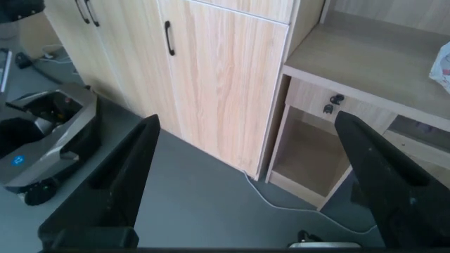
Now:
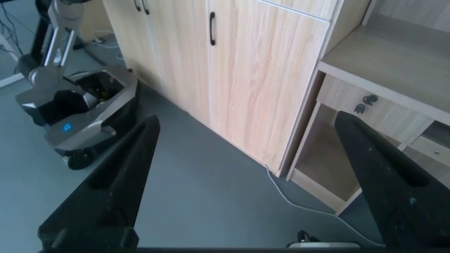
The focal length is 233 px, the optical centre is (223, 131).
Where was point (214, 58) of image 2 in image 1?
[176, 68]
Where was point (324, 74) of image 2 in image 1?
[289, 78]
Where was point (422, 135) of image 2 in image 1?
[388, 129]
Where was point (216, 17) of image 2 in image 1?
[171, 26]
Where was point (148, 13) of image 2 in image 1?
[97, 25]
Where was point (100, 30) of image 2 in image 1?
[48, 45]
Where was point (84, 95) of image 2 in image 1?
[36, 121]
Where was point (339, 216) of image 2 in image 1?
[321, 211]
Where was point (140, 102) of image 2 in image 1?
[103, 120]
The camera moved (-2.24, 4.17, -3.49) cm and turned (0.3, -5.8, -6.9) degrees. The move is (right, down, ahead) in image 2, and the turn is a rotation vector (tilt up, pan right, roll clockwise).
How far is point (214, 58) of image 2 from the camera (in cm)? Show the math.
In image 1: (176, 68)
Lens distortion: small
Corrected for the turn = (176, 68) rotated by (-0.3, 5.8, 6.9) degrees = (208, 66)
Disparity in y = 66 - 58 = 8 px, too small to triangulate
Depth by eye: about 86.0 cm
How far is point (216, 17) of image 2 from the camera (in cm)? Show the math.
In image 1: (171, 26)
Lens distortion: small
Corrected for the turn = (171, 26) rotated by (-0.3, 5.8, 6.9) degrees = (208, 25)
Disparity in x = 208 - 216 = -8 px, too small to triangulate
Depth by eye: about 74.9 cm
